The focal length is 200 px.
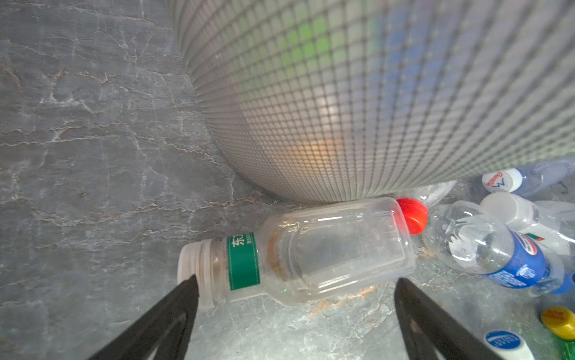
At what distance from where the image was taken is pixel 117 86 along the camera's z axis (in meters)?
0.18

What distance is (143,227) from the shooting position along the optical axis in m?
0.16

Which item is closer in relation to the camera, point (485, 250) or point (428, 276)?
point (485, 250)

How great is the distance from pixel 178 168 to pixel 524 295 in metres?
0.42

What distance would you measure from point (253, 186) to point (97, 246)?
122 mm

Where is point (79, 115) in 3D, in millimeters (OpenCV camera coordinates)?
(-174, -47, 166)

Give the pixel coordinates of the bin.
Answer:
(373,93)

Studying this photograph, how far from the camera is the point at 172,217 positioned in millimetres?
167

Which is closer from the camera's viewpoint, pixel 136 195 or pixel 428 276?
pixel 136 195

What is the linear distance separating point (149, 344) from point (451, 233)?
0.24 metres

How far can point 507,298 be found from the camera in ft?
0.80

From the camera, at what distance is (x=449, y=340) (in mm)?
62

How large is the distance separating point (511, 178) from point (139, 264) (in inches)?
15.36

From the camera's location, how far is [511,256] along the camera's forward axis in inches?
7.15

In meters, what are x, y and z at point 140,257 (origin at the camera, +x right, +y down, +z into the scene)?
(-0.115, 0.057, 0.154)

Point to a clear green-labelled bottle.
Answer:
(326, 252)

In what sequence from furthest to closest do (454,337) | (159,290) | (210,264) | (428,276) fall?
(428,276)
(159,290)
(210,264)
(454,337)

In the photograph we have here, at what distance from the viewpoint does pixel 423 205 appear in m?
0.19

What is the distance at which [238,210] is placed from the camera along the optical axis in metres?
0.18
